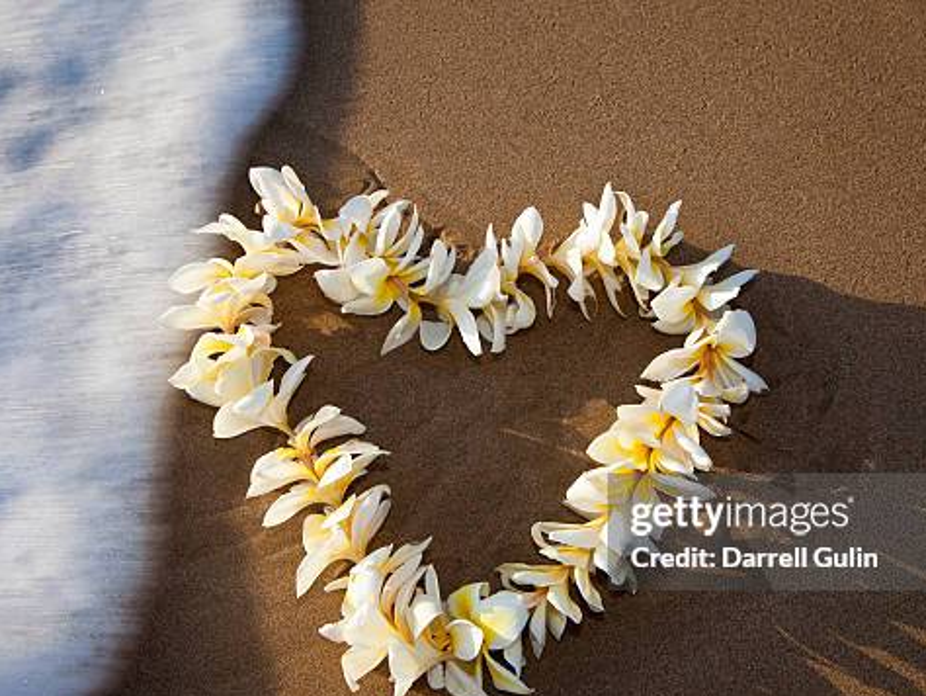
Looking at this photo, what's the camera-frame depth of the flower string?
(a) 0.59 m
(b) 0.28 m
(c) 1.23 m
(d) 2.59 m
c
